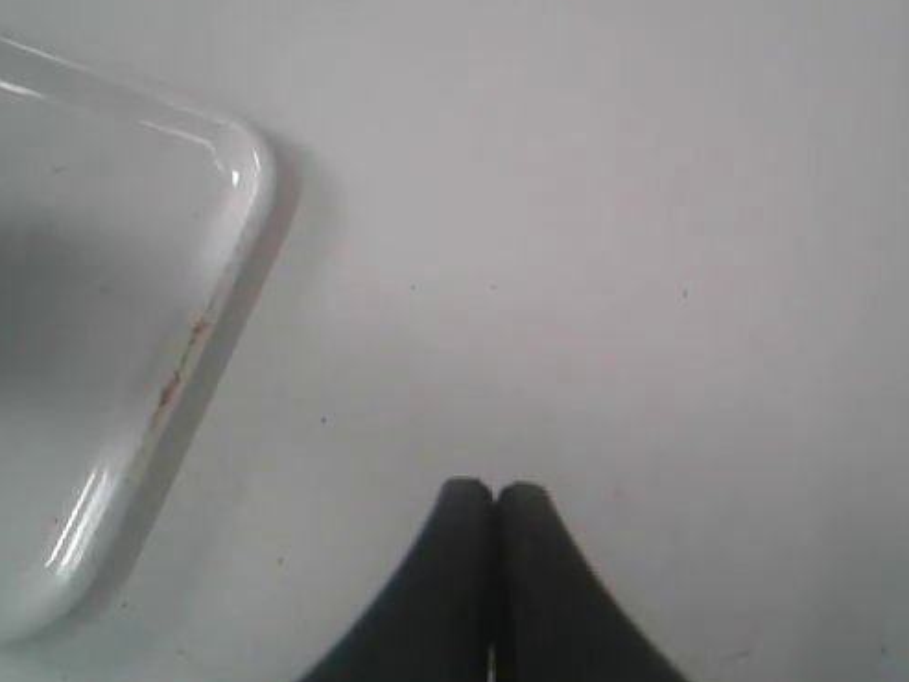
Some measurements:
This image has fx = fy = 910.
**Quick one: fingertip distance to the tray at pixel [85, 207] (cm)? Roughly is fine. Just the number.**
26

